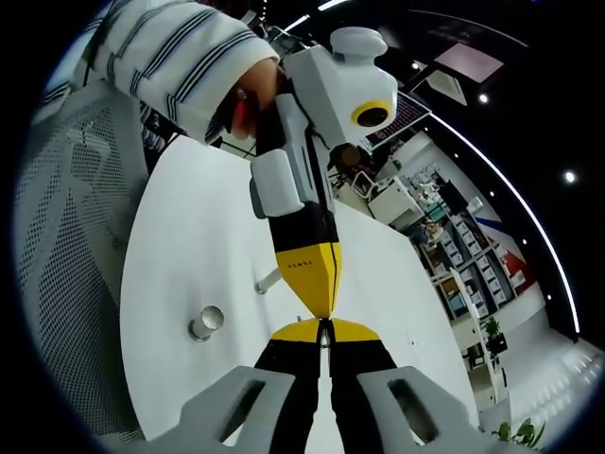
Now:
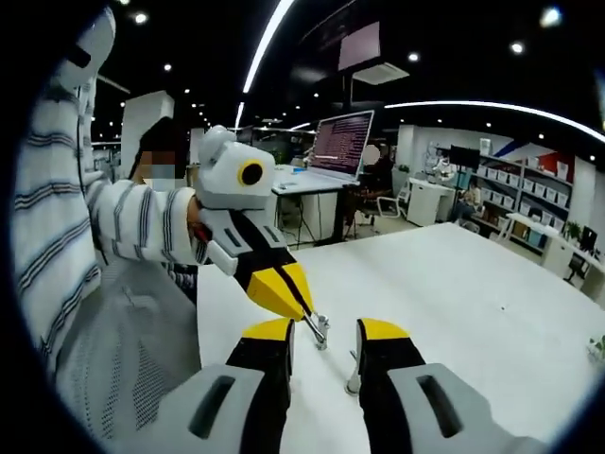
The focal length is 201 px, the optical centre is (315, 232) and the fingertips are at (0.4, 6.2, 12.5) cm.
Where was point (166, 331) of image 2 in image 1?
[106, 189]
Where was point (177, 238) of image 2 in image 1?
[203, 93]
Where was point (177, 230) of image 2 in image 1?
[212, 82]
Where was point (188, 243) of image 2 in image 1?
[214, 109]
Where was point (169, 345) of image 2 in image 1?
[103, 206]
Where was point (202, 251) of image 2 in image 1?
[218, 127]
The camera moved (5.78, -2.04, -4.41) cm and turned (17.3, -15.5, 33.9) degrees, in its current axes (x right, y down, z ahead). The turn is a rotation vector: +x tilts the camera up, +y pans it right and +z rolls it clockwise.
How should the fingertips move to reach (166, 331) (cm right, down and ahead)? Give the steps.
In image 1: (106, 189)
Lens distortion: too large to triangulate
Depth ≈ 21.1 cm
Right of the camera ≈ -22.2 cm
Down from the camera ≈ 14.9 cm
From the fingertips = (right, down, depth) - fingertips = (-22.2, 14.9, 21.1) - (0.4, 6.2, 12.5) = (-22.6, 8.7, 8.6) cm
Between the fingers? no
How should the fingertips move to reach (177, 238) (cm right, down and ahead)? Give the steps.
In image 1: (203, 93)
Lens distortion: too large to triangulate
Depth ≈ 19.6 cm
Right of the camera ≈ -16.3 cm
Down from the camera ≈ 0.8 cm
From the fingertips = (right, down, depth) - fingertips = (-16.3, 0.8, 19.6) - (0.4, 6.2, 12.5) = (-16.7, -5.4, 7.1) cm
Between the fingers? no
